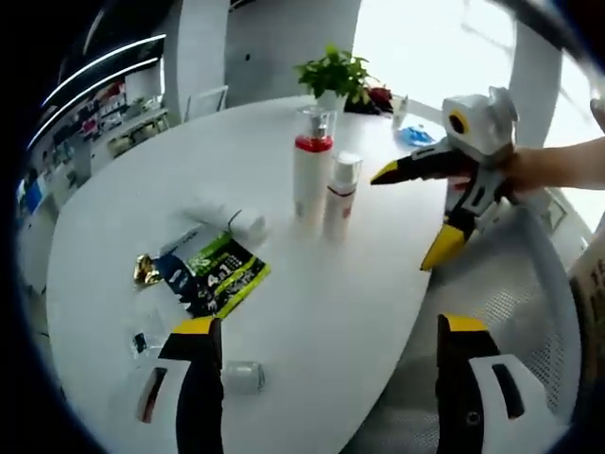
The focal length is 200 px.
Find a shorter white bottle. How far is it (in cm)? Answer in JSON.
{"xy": [347, 163], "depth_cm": 20.1}
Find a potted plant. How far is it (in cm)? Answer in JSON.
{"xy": [335, 78], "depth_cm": 70.4}
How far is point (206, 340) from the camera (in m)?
0.07
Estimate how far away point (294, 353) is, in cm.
17.1
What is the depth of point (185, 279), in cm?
20.4
